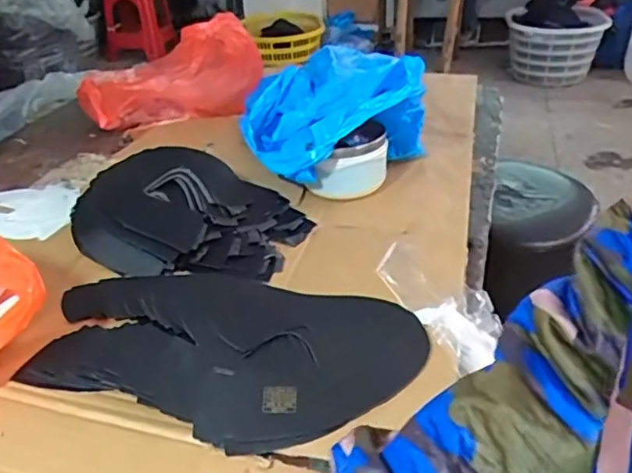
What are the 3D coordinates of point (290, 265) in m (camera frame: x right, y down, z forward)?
(-0.030, 0.034, 0.694)

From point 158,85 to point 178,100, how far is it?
0.045m

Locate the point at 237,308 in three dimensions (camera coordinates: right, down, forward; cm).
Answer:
(-8.0, 7.3, 59.1)

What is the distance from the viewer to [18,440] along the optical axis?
47.1 centimetres

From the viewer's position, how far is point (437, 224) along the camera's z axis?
0.774 m

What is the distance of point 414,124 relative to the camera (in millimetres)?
915

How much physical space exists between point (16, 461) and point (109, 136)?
2.362 feet

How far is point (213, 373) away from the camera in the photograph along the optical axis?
520 mm

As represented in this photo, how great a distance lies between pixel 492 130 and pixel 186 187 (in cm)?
58.7

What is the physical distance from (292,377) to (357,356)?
0.063m

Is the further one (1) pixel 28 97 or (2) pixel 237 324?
(1) pixel 28 97

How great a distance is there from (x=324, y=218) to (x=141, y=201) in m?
0.241

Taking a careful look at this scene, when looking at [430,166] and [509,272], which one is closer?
[430,166]

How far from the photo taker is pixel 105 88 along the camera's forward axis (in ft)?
3.237

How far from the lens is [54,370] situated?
530mm

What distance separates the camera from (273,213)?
773mm

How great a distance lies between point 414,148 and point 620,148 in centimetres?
174.0

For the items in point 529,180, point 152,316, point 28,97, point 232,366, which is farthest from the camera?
point 28,97

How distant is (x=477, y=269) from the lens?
2.307 ft

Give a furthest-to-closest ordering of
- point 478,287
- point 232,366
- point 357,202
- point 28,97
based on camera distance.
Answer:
point 28,97, point 357,202, point 478,287, point 232,366

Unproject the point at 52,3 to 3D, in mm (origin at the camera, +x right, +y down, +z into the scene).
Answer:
(-1102, -974, 2421)

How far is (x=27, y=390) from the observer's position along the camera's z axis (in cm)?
51.8

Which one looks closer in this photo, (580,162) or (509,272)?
(509,272)
